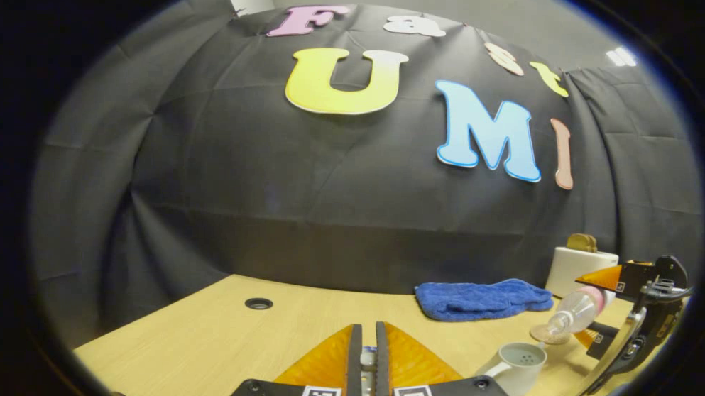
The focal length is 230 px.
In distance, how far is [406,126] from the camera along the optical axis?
1.864 feet

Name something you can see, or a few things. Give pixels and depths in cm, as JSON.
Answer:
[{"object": "soft blue towel", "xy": [484, 299], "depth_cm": 40.8}, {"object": "teapot", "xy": [517, 367], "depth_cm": 11.5}]

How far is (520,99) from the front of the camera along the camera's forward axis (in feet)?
1.942

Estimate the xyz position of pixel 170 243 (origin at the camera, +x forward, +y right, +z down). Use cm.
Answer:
(49.5, -53.8, 12.7)

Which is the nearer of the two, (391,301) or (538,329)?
(538,329)

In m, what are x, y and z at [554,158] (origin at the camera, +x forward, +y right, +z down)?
(0.564, 0.711, -0.196)

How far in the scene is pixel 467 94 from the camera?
1.927 ft

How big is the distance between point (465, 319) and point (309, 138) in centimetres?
60.4

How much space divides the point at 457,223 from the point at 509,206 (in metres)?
0.189

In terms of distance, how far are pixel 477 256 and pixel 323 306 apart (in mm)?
433

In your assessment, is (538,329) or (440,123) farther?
(440,123)

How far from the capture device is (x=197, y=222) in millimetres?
522

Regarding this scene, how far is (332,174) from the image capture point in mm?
550

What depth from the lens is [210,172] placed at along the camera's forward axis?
534 millimetres

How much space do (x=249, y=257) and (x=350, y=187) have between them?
33.6 centimetres

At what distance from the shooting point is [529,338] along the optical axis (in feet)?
0.801

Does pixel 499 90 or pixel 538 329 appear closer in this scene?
pixel 538 329

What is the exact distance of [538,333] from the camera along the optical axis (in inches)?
9.64
